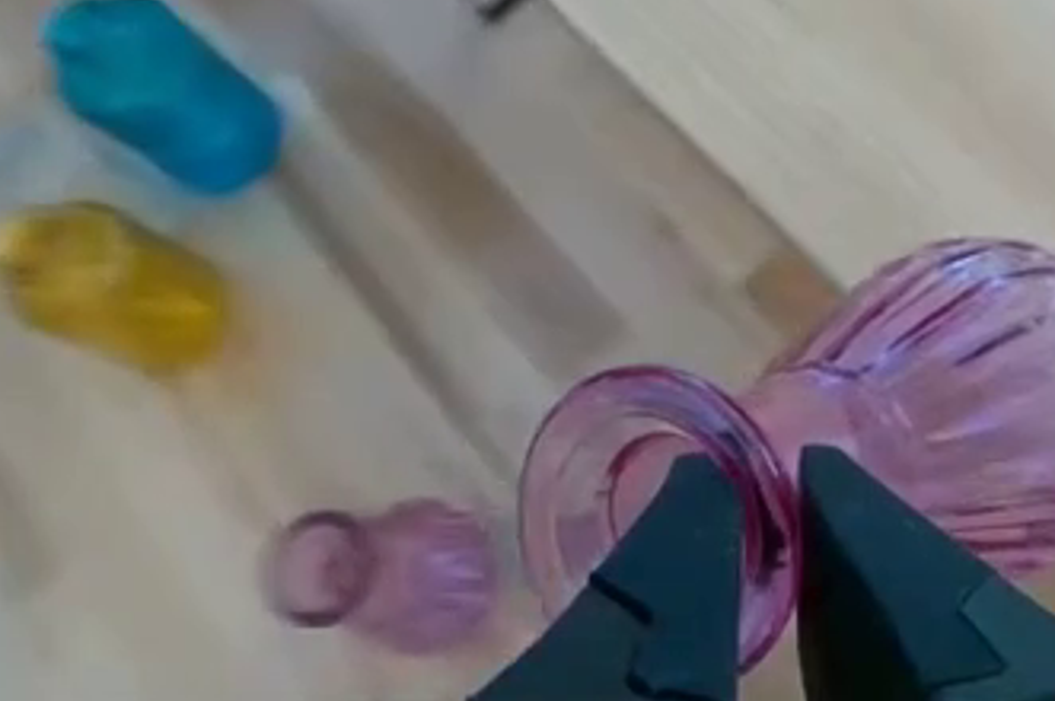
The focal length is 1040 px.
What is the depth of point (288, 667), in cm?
44.4
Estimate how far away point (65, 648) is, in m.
0.47
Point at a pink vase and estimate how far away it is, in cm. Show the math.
Position in the image: (384, 575)
Endpoints: (380, 514), (380, 642)
Size in pixels = 642 - 514 = 128 px
Physical size ≈ 4.7 cm
Depth = focal length * physical size / size in pixels = 1040 * 4.7 / 128 = 38.2 cm
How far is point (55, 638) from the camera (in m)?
0.47
